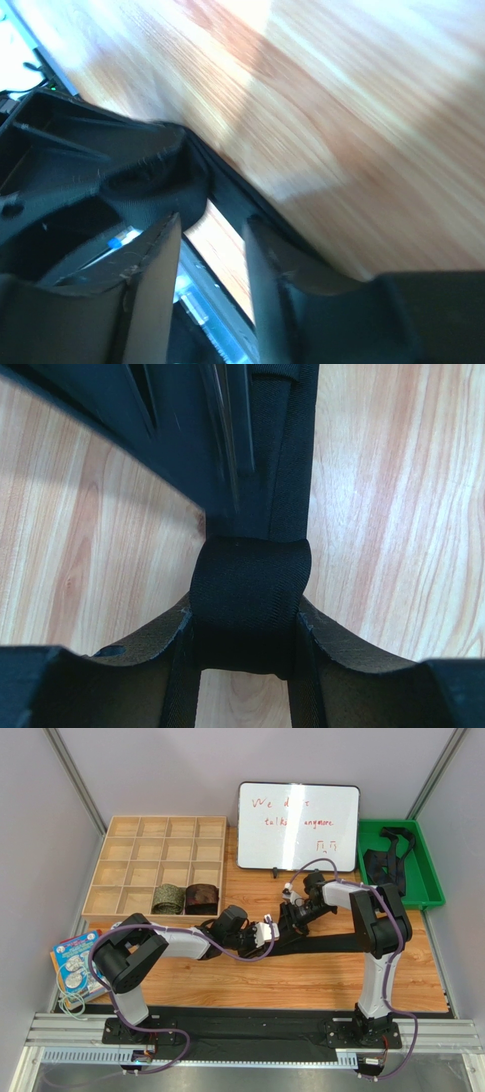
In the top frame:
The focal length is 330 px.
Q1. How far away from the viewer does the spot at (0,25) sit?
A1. The spot at (0,25) sits about 50 cm away.

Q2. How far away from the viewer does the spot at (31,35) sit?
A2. The spot at (31,35) sits about 48 cm away.

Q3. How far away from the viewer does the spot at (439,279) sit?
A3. The spot at (439,279) sits about 4 cm away.

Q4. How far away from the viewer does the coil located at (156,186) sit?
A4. The coil located at (156,186) sits about 15 cm away.

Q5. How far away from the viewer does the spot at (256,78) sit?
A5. The spot at (256,78) sits about 10 cm away.

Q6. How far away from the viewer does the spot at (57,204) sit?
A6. The spot at (57,204) sits about 14 cm away.

